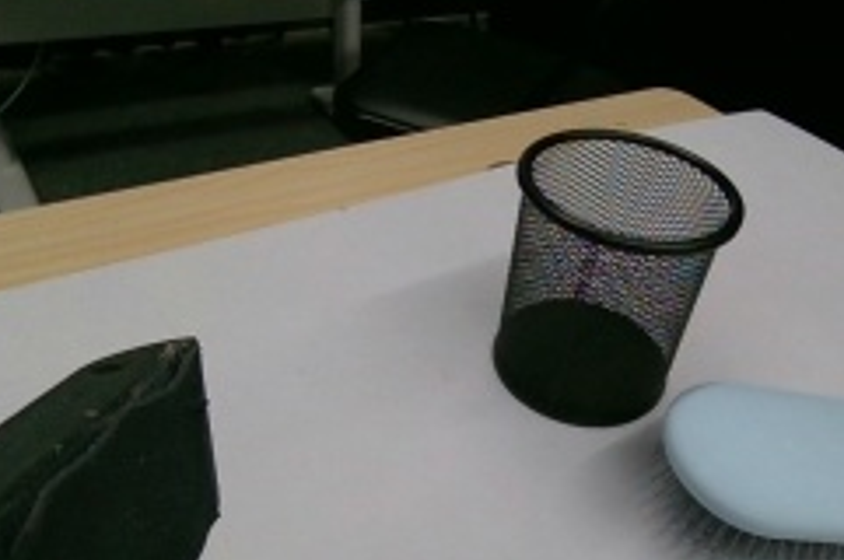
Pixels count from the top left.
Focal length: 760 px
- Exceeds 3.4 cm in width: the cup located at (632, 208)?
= Yep
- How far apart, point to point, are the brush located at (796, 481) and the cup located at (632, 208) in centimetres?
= 13.9
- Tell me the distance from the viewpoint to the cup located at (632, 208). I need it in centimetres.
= 33.8
